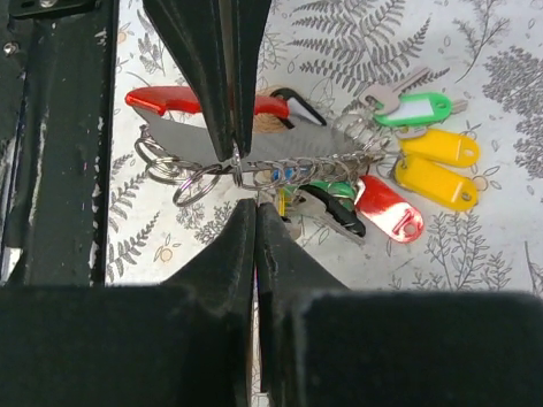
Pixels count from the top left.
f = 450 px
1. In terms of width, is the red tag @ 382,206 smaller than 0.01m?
no
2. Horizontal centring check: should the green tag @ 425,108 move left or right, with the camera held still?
left
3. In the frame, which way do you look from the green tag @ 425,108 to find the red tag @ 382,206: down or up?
down
